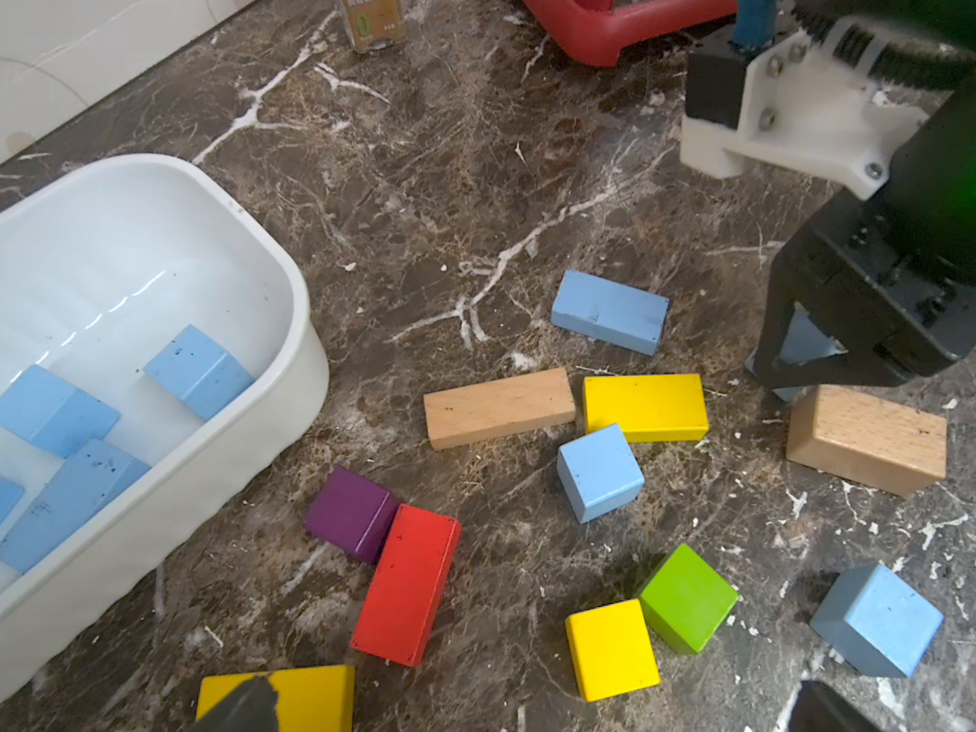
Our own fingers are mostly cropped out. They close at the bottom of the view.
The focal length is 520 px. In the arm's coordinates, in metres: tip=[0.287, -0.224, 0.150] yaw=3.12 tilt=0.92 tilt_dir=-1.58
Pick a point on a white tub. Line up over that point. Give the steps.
White tub: pixel (295, 371)
Going straight down, the gripper lands at: (540, 688)
Offset right in the picture ~ -0.106 m
Offset up in the picture ~ 0.117 m
Picture right, in the arm's axes = (cos(yaw), sin(yaw)) = (cos(3.12), sin(3.12)) = (-1.000, 0.022)
Picture up, in the arm's axes = (-sin(yaw), cos(yaw)) = (-0.022, -1.000)
Move = offset right * picture right + offset up * picture up = -0.106 * (-1.000, 0.022) + 0.117 * (-0.022, -1.000) = (0.103, -0.119) m
Target = tip + move = (0.287, -0.224) + (0.103, -0.119) = (0.390, -0.343) m
Distance to move = sqrt(0.103**2 + (-0.119)**2) = 0.157 m
Lined up before moving (within 0.02 m)? 0.157 >= 0.02, so no
